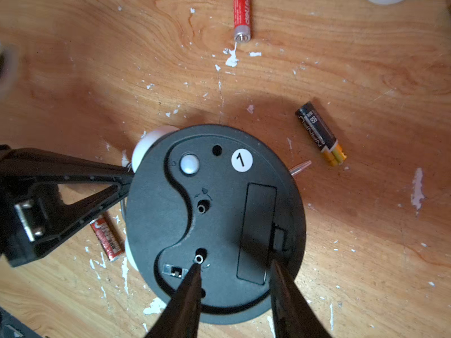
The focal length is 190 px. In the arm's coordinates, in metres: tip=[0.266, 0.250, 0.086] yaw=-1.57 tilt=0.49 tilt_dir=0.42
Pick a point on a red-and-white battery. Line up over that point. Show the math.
Red-and-white battery: at (244, 29)
Where the gripper would land: (246, 254)
Gap right in the image: about -0.009 m
Gap up in the image: about 0.150 m
Image right, in the arm's axes = (cos(yaw), sin(yaw)) = (cos(-1.57), sin(-1.57)) = (0.001, -1.000)
Image up, in the arm's axes = (-sin(yaw), cos(yaw)) = (1.000, 0.001)
Move = gap right * image right + gap up * image up = -0.009 * (0.001, -1.000) + 0.150 * (1.000, 0.001) = (0.150, 0.009) m
Target = tip + move = (0.266, 0.250) + (0.150, 0.009) = (0.416, 0.259) m
Distance to move = sqrt(0.150^2 + 0.009^2) = 0.150 m
Lined up before the move (within 0.02 m)? 0.150 >= 0.02, so no
